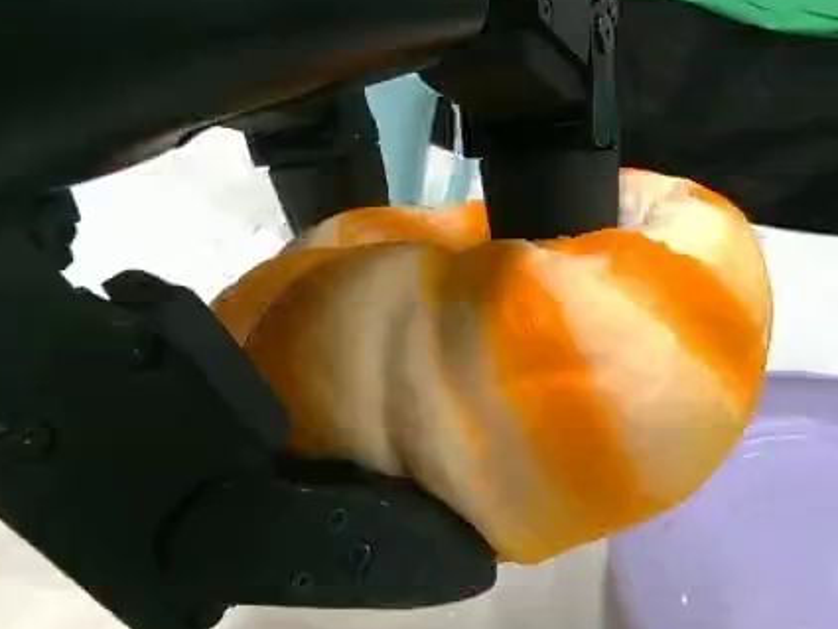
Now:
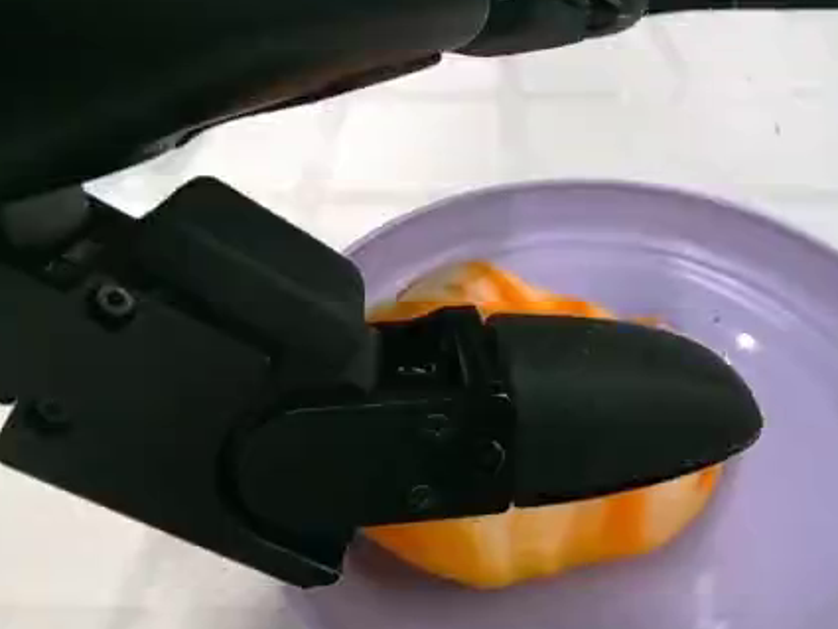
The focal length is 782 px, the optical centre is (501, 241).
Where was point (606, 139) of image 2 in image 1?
out of view
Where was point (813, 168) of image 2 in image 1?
out of view
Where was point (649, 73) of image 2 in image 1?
out of view
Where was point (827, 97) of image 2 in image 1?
out of view
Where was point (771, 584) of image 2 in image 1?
out of view
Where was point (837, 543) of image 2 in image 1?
out of view
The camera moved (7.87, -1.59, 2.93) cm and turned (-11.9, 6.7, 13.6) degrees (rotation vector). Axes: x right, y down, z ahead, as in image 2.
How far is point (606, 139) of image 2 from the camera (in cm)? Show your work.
Match in image 1: out of view, so can't triangulate
Depth: about 37.5 cm
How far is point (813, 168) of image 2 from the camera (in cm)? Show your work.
Match in image 1: out of view, so can't triangulate
Depth: about 35.3 cm
